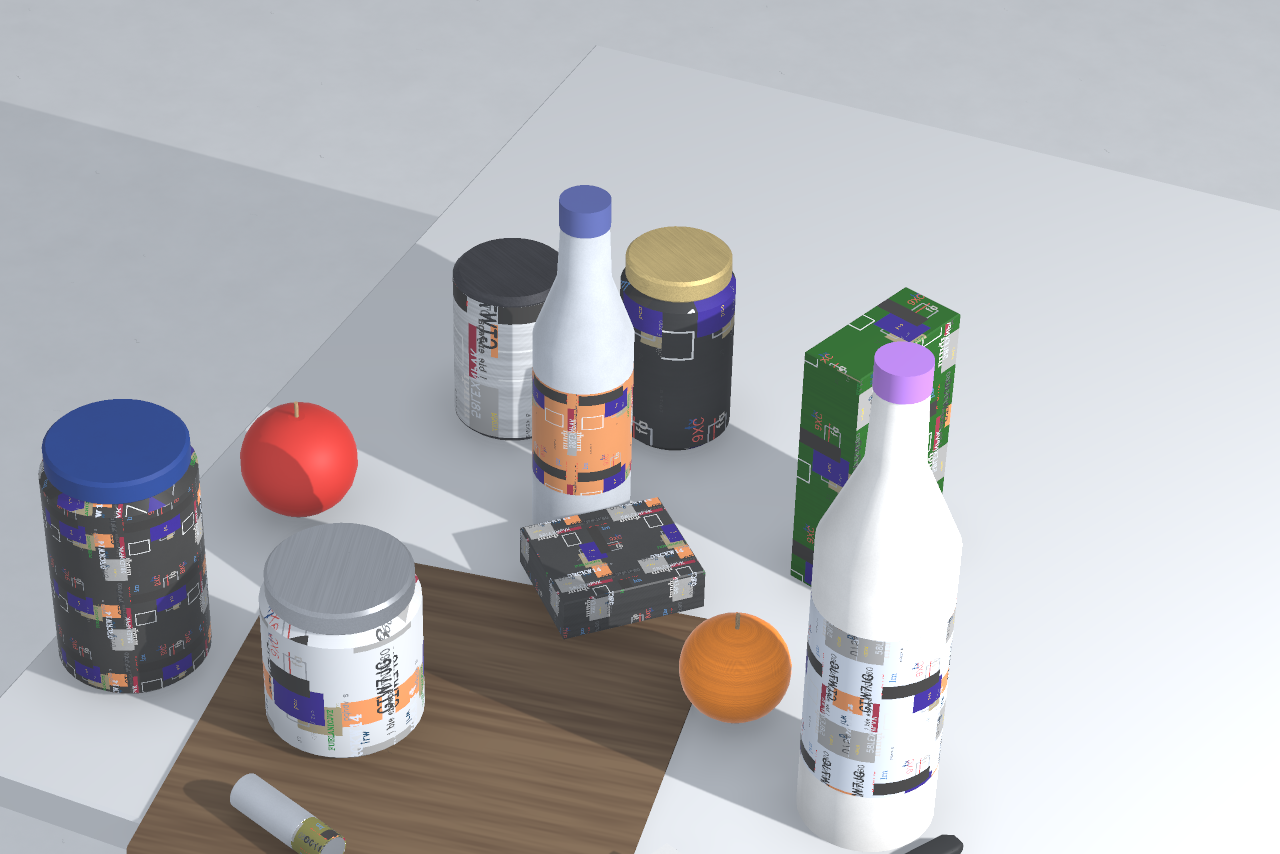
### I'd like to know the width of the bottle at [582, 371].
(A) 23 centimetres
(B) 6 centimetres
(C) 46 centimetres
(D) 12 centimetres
(B)

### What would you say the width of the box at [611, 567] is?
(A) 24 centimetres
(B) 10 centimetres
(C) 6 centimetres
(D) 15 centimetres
(B)

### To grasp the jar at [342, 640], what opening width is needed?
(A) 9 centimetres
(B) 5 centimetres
(A)

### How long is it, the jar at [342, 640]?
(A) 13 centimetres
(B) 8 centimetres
(A)

